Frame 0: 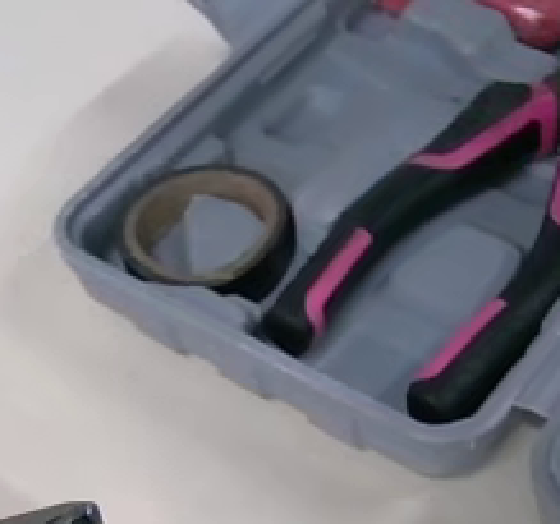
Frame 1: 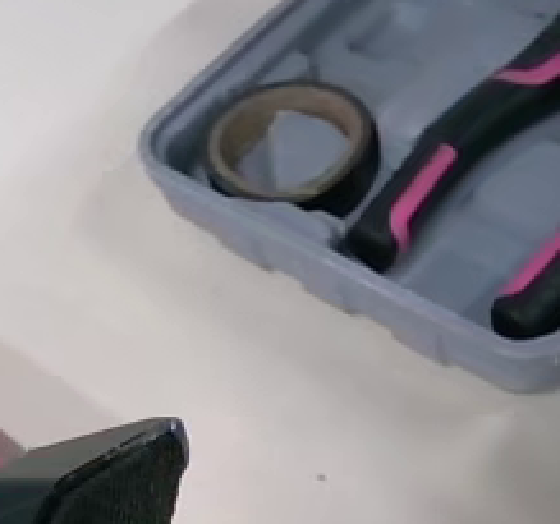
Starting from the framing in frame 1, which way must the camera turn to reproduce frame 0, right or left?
right
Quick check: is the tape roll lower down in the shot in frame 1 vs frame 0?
no
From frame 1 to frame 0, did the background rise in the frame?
no
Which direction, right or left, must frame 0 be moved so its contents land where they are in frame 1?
right
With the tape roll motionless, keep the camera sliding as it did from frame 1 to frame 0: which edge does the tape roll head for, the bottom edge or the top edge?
the bottom edge
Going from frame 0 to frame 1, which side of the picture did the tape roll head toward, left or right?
right
